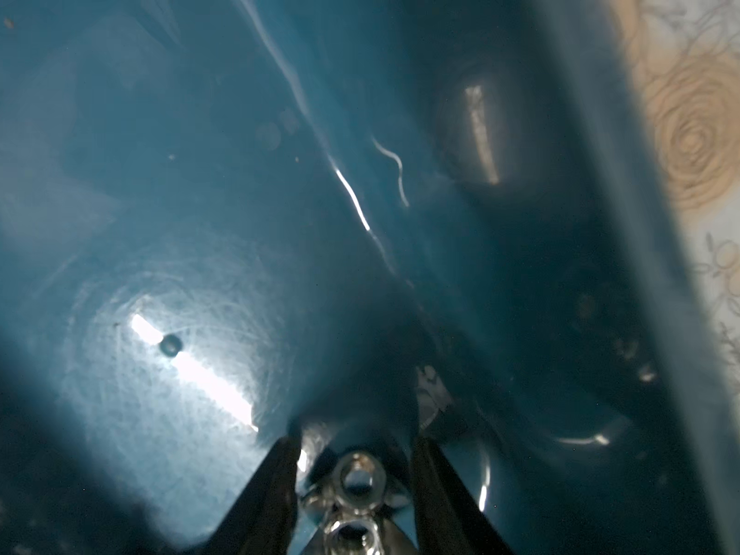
In camera coordinates, the surface at [385, 126] has a depth of 80 mm.
Judging by eye, the surface at [308, 410] is 94 mm from the camera.
In the real scene, the surface at [385, 126] and the surface at [59, 102] are separated by 80 mm, point to point.
The surface at [292, 368] lies at roughly 91 mm from the camera.
